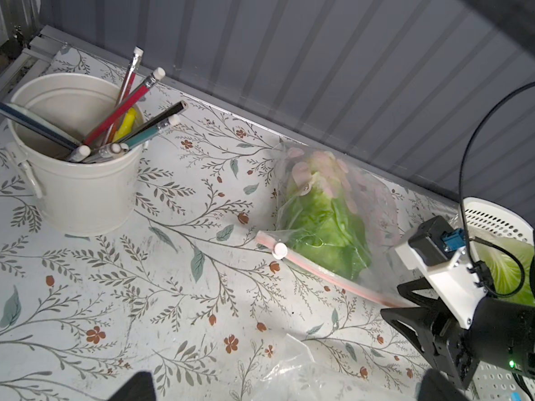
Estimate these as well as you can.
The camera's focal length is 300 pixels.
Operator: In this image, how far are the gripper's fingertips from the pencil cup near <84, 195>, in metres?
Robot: About 0.246 m from the pencil cup near <84, 195>.
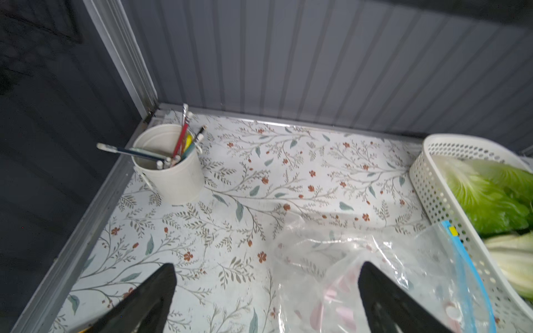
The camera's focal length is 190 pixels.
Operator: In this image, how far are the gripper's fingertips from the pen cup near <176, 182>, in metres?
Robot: About 0.264 m from the pen cup near <176, 182>.
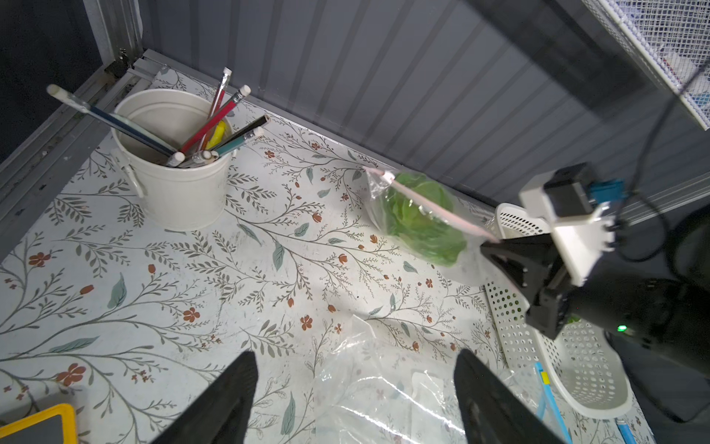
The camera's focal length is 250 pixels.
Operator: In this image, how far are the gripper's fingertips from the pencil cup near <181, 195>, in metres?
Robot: About 0.239 m from the pencil cup near <181, 195>.
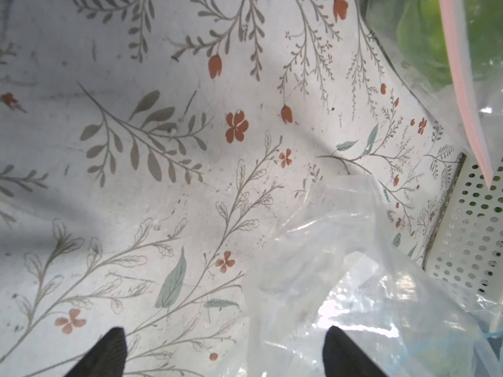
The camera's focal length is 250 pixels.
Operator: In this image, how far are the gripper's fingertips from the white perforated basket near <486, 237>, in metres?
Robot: About 0.381 m from the white perforated basket near <486, 237>.
